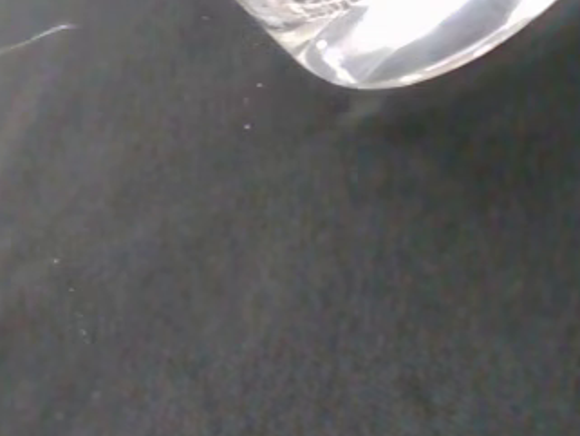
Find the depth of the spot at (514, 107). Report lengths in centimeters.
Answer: approx. 14.7 centimeters
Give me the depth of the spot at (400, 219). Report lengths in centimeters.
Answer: approx. 14.8 centimeters
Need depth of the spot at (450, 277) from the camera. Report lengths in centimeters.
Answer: approx. 13.6 centimeters
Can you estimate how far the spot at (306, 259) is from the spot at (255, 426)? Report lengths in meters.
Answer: approx. 0.026 meters
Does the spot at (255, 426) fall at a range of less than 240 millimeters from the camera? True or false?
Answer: true
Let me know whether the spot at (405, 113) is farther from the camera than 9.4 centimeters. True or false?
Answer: true
